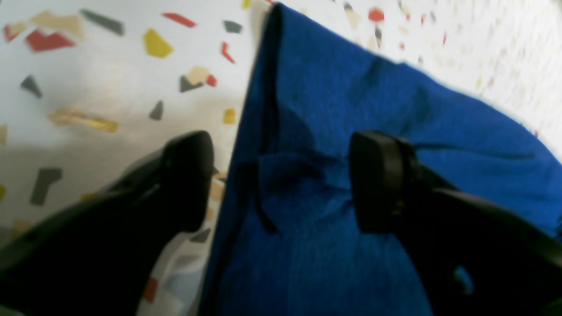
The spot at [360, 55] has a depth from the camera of 16.5 cm.
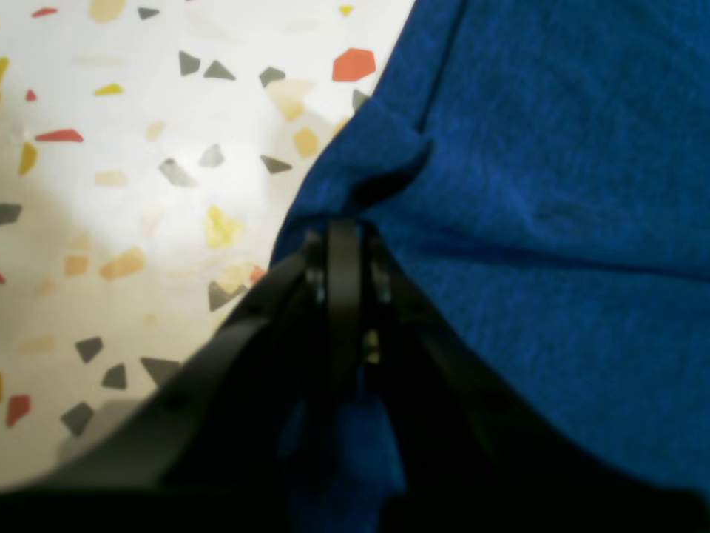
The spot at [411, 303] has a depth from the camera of 8.9 cm.
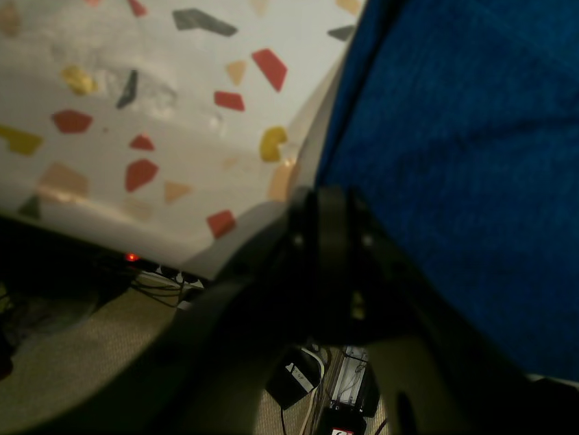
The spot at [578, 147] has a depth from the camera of 14.1 cm.
